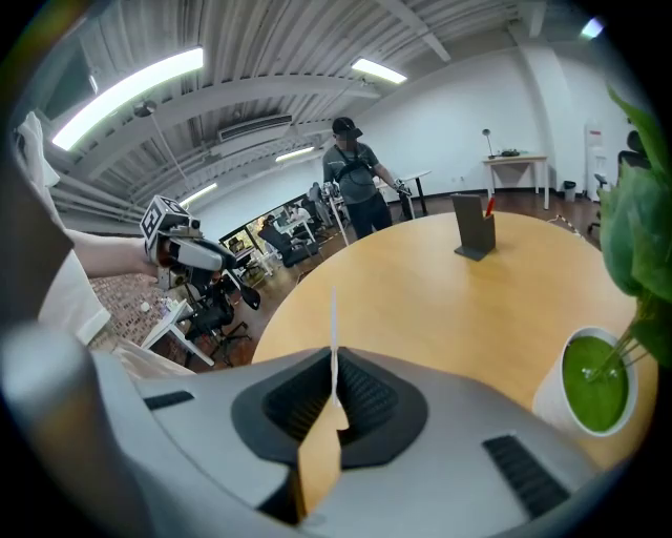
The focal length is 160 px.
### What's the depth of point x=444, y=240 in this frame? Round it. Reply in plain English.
Somewhere near 0.5m.

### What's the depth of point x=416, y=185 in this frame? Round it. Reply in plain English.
Somewhere near 3.4m.

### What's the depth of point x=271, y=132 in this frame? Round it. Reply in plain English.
Somewhere near 2.5m.

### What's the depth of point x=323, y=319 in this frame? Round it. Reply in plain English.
Somewhere near 0.4m.

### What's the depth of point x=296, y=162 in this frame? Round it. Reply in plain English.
Somewhere near 4.6m.

